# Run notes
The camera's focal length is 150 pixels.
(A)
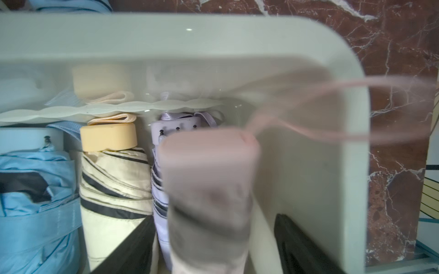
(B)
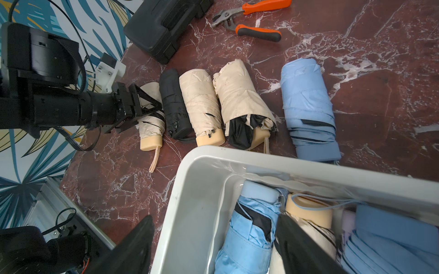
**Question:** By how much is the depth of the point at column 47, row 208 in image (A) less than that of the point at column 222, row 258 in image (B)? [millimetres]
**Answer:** 71

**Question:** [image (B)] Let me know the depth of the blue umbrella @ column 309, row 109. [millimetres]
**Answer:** 229

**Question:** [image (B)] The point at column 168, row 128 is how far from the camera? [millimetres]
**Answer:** 329

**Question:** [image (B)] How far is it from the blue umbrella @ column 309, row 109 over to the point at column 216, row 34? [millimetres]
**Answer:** 307

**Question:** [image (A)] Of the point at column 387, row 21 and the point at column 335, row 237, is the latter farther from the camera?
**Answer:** No

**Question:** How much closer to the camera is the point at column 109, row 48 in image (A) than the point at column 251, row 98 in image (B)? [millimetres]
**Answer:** 204

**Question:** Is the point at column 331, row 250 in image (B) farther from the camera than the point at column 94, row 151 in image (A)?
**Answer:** Yes

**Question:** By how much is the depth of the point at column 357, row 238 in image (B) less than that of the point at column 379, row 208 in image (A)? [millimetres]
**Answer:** 95

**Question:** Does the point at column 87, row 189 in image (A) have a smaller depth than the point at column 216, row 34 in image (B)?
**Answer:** Yes

